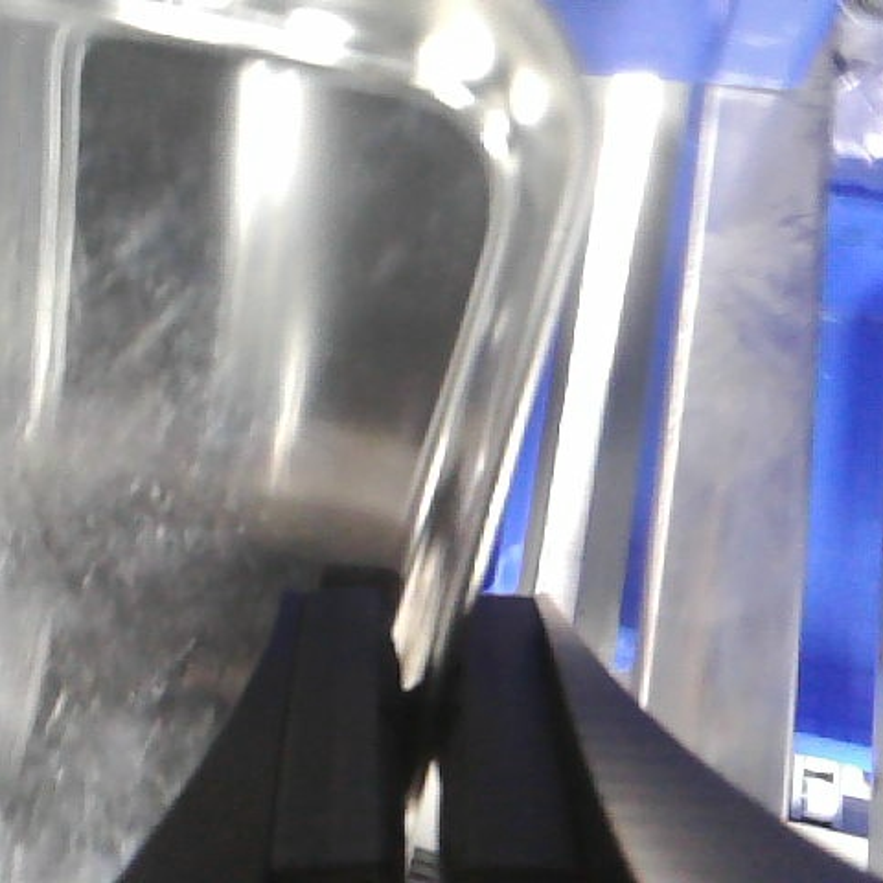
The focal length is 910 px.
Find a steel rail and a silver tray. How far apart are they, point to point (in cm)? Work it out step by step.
Steel rail: at (723, 407), depth ≈ 25.6 cm
Silver tray: at (173, 368), depth ≈ 20.2 cm
Gap in the image plane ≈ 14.0 cm
Depth gap = 25.6 − 20.2 = 5.4 cm
Straight-line distance = √(gap in the image plane² + depth gap²) = √(14.0² + 5.4²) = 15.0 cm
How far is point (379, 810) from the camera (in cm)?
7.4
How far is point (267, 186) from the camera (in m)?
0.197
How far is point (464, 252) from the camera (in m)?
0.196
